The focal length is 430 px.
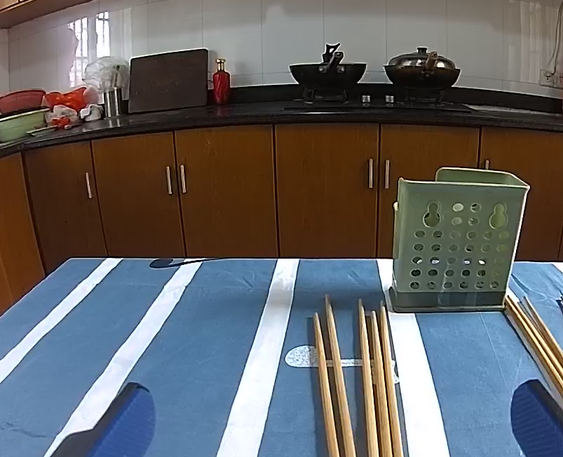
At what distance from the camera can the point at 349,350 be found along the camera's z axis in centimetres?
38.2

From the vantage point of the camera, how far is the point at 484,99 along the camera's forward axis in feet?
6.33

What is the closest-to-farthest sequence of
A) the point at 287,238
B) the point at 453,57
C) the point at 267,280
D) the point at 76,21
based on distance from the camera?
the point at 267,280 < the point at 287,238 < the point at 453,57 < the point at 76,21

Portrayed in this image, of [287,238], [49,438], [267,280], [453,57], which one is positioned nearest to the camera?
[49,438]

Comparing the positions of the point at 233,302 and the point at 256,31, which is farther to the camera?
the point at 256,31

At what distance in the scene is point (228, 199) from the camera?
165.2 centimetres

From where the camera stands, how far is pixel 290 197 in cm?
162.2

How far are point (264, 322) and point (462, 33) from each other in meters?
1.98

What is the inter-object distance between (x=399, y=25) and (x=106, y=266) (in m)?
1.85

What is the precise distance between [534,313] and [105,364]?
44.6cm

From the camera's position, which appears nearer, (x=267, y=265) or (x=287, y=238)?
(x=267, y=265)

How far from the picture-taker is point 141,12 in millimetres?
2008

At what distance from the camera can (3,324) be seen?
1.437 ft

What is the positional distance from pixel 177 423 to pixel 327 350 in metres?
0.15

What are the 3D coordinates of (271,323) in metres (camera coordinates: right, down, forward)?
(-0.011, 0.097, 0.435)

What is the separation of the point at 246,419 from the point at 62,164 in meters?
1.72

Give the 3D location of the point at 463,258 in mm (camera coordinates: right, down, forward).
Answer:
(185, 29, 413)

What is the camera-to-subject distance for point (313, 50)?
197.4cm

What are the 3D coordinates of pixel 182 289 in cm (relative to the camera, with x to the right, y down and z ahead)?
(-12.2, 7.3, 51.5)

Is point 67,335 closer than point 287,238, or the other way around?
point 67,335

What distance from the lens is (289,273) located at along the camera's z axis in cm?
54.8

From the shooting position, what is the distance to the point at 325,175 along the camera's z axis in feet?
5.18

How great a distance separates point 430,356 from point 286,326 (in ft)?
0.48
